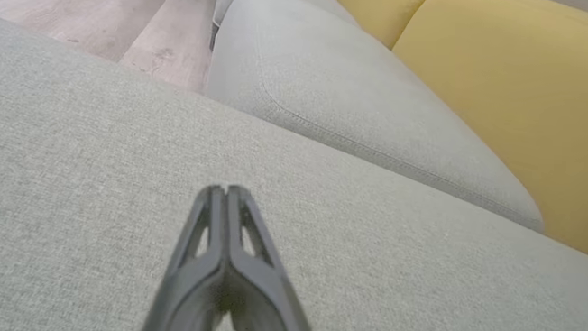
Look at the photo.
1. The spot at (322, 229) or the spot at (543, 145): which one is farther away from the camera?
The spot at (543, 145).
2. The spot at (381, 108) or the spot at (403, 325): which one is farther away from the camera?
The spot at (381, 108).
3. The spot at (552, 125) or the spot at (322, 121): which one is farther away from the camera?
The spot at (552, 125).
